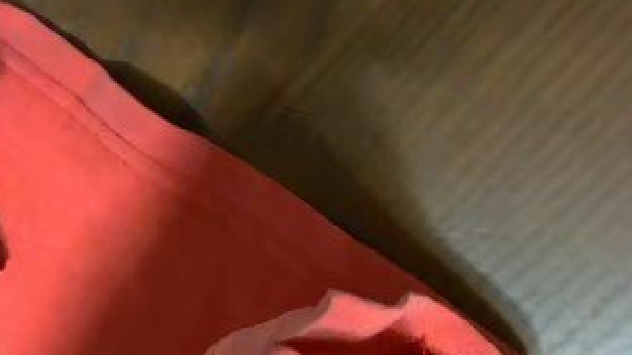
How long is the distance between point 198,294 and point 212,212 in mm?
27

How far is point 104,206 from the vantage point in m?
0.19

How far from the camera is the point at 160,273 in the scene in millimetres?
188

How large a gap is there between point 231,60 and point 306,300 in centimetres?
7.2

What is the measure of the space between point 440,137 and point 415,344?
0.06m

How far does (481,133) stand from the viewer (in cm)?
16.7

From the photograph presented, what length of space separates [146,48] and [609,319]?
0.481ft

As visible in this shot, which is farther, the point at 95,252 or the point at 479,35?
the point at 95,252

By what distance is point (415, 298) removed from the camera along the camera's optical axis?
0.16 metres

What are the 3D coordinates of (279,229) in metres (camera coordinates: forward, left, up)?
(0.178, 0.011, -0.015)

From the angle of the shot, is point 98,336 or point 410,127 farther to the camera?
point 98,336

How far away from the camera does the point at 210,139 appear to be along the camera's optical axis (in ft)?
0.59

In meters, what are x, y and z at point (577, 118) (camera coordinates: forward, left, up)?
(0.163, -0.064, 0.015)

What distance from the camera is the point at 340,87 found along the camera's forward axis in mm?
172

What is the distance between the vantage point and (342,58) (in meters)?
0.17

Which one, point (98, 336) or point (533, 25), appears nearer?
point (533, 25)

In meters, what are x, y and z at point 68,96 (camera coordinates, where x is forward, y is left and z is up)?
(0.181, 0.075, 0.024)

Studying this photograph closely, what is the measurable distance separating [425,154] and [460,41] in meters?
0.03

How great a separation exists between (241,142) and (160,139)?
0.02 meters

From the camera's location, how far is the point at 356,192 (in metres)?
0.18

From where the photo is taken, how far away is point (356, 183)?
6.91 inches
